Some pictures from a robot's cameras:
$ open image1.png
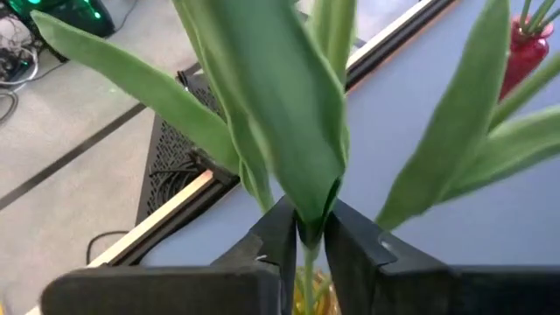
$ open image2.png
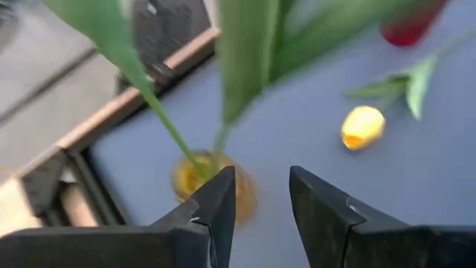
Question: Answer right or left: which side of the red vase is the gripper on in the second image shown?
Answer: left

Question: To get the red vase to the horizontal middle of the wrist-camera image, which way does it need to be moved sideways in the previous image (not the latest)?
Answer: left

